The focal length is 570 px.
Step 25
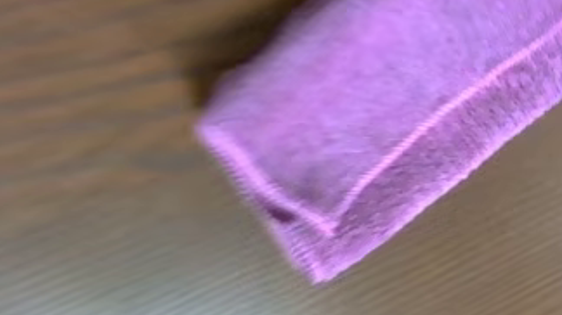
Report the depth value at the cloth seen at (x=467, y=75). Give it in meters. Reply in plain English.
About 0.251 meters.
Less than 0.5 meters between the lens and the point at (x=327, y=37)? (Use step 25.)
yes
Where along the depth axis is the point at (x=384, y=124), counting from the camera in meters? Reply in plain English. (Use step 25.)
I'd say 0.245 meters.
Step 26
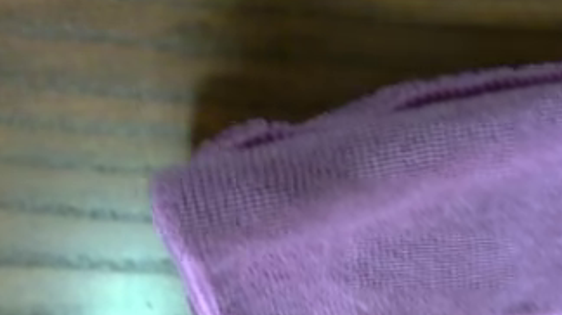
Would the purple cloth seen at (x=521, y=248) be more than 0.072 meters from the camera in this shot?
yes
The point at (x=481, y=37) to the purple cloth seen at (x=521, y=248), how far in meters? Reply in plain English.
They're about 0.060 meters apart.
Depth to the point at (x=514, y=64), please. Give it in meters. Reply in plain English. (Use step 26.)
I'd estimate 0.151 meters.
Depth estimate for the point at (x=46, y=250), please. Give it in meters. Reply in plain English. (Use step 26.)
That's 0.157 meters.
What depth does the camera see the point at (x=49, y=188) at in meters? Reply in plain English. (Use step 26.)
Depth: 0.153 meters.
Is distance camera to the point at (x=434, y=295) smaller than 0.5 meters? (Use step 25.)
yes
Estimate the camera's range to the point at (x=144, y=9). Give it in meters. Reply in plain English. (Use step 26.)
Roughly 0.145 meters from the viewpoint.
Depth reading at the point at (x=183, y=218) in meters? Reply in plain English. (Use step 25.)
0.239 meters, roughly.
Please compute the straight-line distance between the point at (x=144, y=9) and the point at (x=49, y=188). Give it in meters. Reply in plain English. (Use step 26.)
About 0.052 meters apart.
